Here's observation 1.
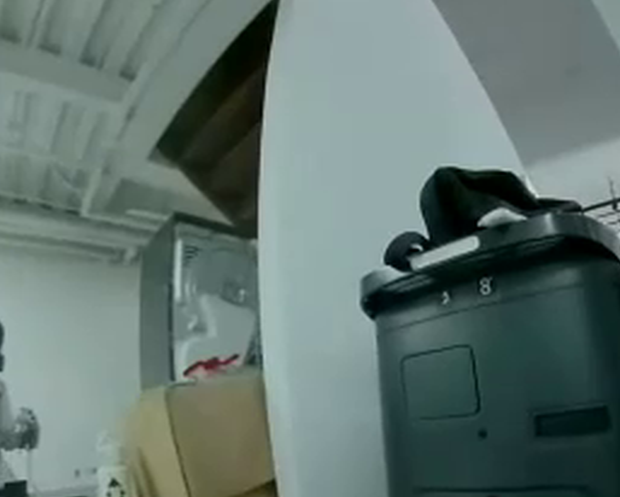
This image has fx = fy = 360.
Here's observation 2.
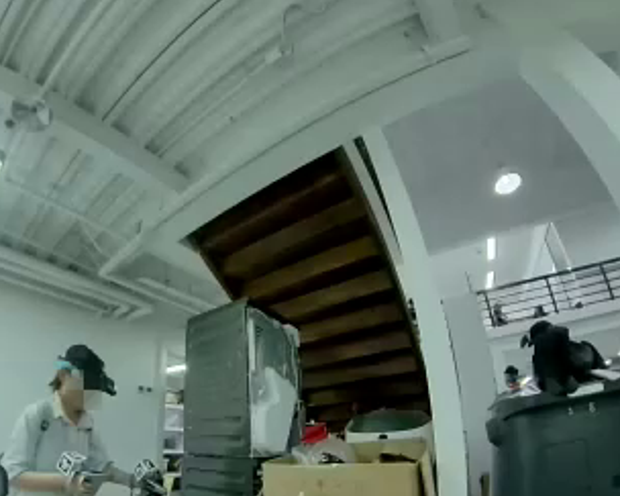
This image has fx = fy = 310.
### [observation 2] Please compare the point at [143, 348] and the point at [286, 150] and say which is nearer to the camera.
point at [286, 150]

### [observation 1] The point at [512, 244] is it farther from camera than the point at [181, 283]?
No

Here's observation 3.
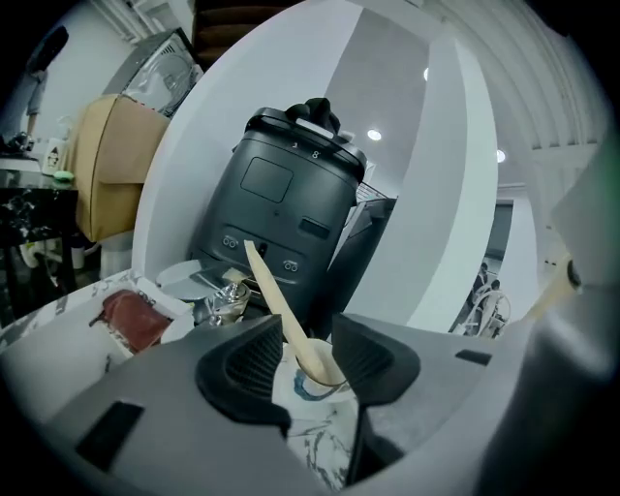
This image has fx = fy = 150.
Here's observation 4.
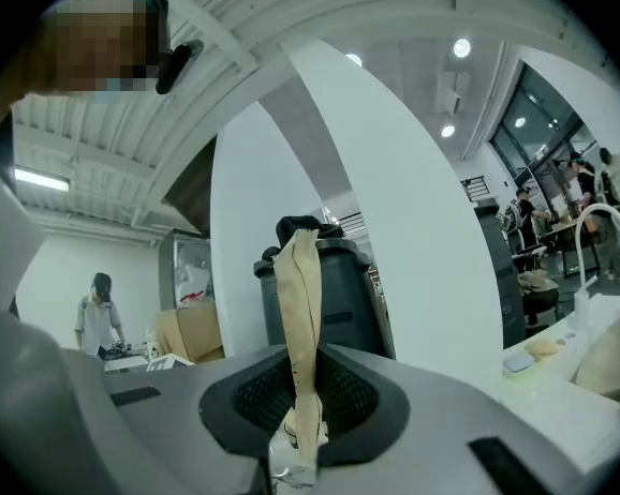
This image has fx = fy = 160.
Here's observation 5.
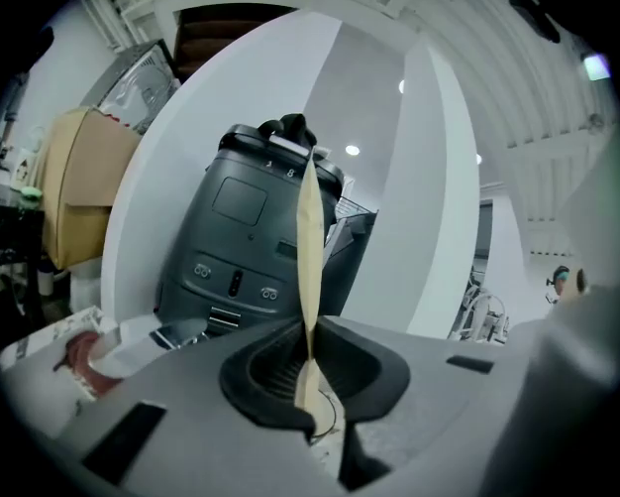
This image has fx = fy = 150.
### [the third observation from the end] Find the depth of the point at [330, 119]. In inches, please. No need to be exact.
20

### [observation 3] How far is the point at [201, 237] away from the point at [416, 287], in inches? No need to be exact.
27

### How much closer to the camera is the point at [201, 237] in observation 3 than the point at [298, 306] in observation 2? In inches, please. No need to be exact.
76

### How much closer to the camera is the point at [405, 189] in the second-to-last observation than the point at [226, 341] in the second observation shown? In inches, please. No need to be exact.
48

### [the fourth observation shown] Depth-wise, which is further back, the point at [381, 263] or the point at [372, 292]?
point at [372, 292]

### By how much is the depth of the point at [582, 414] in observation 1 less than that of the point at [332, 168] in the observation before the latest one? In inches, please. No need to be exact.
190

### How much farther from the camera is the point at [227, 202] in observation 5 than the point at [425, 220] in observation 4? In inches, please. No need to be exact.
7

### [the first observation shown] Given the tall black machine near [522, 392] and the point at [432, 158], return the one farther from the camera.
point at [432, 158]

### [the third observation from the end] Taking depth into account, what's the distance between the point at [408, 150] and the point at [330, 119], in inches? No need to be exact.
216

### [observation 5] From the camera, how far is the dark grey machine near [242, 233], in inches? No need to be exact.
17

